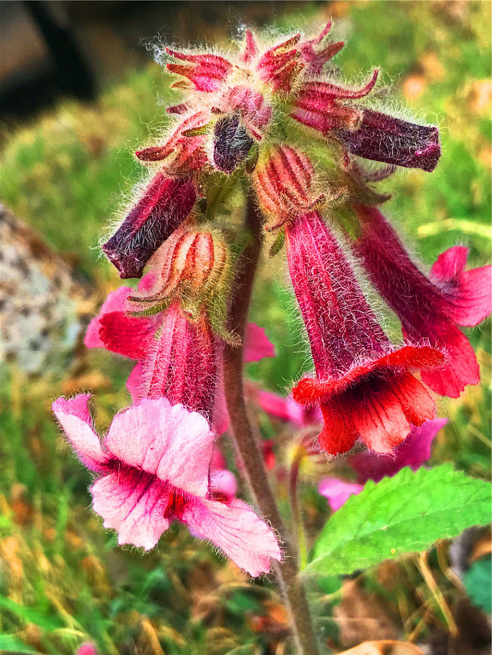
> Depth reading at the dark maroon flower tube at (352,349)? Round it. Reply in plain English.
The dark maroon flower tube at (352,349) lies at roughly 14 cm from the camera.
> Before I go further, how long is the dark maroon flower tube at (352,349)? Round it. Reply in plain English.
Judging from the image, the dark maroon flower tube at (352,349) is about 4 cm long.
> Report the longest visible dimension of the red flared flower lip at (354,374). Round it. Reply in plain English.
Judging from the image, the red flared flower lip at (354,374) is about 2 cm long.
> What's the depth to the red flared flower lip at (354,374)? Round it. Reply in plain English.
In camera coordinates, the red flared flower lip at (354,374) has a depth of 13 cm.
